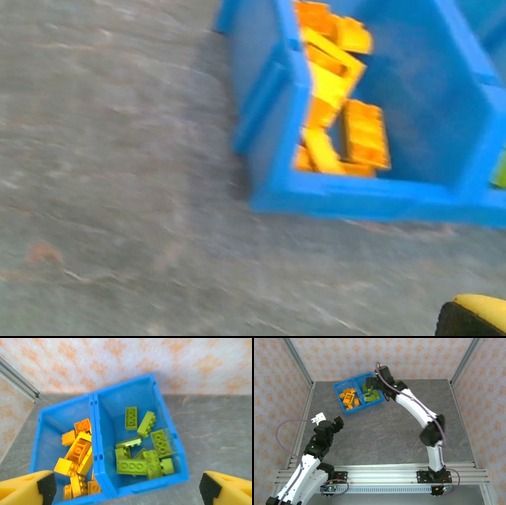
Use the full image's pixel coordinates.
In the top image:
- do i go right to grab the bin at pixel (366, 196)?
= Yes.
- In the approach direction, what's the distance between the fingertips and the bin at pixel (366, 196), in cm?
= 19.3
